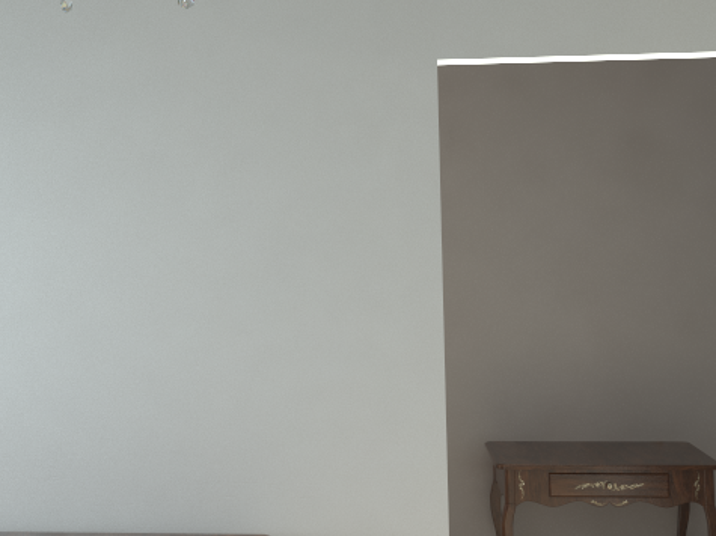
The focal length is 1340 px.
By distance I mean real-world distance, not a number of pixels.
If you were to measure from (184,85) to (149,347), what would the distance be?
30.6 inches

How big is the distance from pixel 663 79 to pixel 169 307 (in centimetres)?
253

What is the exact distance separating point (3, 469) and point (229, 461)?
0.67 meters

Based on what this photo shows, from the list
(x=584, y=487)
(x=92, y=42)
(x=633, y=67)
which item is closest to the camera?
(x=92, y=42)

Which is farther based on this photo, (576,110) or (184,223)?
(576,110)

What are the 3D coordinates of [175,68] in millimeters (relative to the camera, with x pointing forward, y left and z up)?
(3888, 537, 588)

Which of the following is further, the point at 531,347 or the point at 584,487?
the point at 531,347

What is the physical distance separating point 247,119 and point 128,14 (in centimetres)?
48

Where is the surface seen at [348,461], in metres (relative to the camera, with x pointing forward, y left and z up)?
(3.91, 0.03, -0.55)

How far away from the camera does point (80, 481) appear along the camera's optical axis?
3923 millimetres

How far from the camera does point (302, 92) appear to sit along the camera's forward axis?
3885 mm

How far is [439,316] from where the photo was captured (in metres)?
3.90

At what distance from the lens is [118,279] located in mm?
3908

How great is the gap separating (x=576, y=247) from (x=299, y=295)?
1923mm

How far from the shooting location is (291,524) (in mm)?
3919

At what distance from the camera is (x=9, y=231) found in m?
3.91

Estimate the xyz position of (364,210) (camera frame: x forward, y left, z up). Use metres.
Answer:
(3.89, -0.02, 0.17)

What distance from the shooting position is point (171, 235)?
12.8 ft

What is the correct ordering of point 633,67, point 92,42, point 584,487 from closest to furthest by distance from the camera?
1. point 92,42
2. point 584,487
3. point 633,67

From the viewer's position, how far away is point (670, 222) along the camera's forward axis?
18.0 ft

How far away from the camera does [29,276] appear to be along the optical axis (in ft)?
12.8

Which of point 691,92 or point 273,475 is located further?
point 691,92

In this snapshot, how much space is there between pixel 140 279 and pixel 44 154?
1.55 feet
